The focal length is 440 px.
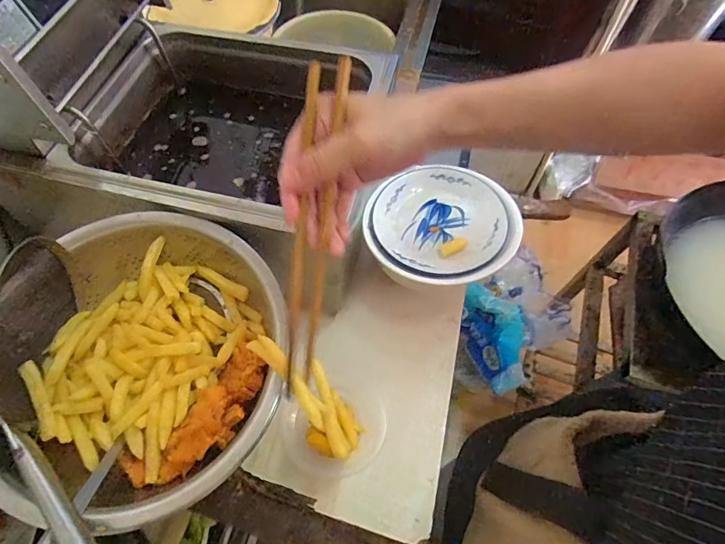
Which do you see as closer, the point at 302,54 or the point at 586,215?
the point at 302,54

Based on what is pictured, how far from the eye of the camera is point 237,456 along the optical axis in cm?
33.7

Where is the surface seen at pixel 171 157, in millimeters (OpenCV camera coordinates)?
(-240, -144, 535)

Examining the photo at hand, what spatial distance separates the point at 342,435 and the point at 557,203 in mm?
439

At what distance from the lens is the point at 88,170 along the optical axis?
435 mm

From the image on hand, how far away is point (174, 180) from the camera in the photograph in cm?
52.5

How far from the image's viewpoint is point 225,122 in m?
0.58

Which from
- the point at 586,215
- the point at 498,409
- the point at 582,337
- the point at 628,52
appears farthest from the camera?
the point at 586,215

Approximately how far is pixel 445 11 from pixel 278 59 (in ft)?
3.31

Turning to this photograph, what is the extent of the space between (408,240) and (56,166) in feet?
1.28

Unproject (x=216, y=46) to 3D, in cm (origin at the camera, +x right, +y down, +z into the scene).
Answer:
(-19.3, -29.9, 56.4)

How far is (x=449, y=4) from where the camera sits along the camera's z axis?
4.365 feet

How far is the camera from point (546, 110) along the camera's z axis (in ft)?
1.02

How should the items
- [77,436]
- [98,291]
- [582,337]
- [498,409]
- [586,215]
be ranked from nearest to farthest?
[77,436] < [98,291] < [582,337] < [498,409] < [586,215]

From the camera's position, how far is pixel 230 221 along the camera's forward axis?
0.42 m

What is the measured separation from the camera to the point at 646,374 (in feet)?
2.27

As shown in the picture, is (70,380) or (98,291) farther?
(98,291)

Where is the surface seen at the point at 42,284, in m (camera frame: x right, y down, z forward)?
(-0.298, 0.011, 0.385)

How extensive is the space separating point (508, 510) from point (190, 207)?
1.363ft

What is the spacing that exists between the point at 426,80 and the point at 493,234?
0.46 metres

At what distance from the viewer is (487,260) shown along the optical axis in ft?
1.57

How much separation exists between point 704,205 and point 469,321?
428 mm

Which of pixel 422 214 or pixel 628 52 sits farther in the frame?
pixel 422 214
